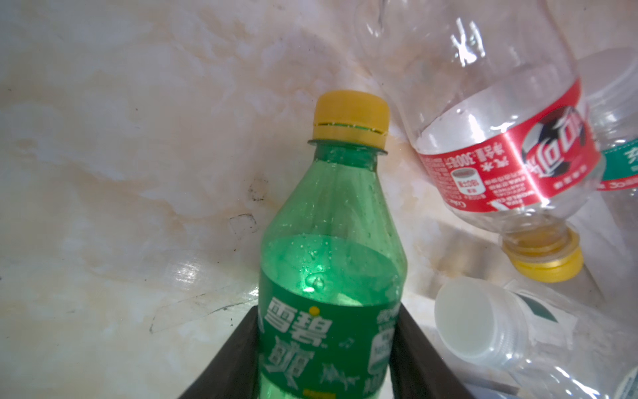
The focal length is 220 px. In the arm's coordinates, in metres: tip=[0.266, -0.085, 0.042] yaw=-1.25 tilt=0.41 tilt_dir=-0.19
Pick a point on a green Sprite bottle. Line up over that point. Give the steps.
Green Sprite bottle: at (335, 277)
Spot straight below the gripper: (320, 318)
Error right in the image ≈ -0.001 m
Error up in the image ≈ 0.029 m
Image right, in the arm's axes = (cos(yaw), sin(yaw)) = (cos(-1.25), sin(-1.25)) = (0.315, -0.949)
Image up, in the arm's axes = (-sin(yaw), cos(yaw)) = (0.949, 0.315)
Move = error right × image right + error up × image up = -0.001 × (0.315, -0.949) + 0.029 × (0.949, 0.315) = (0.027, 0.010) m
Goal = tip + move = (0.266, -0.085) + (0.027, 0.010) = (0.293, -0.075) m
Distance to move = √(0.027² + 0.010²) = 0.029 m
Lined up before moving (within 0.02 m)? 0.029 ≥ 0.02, so no
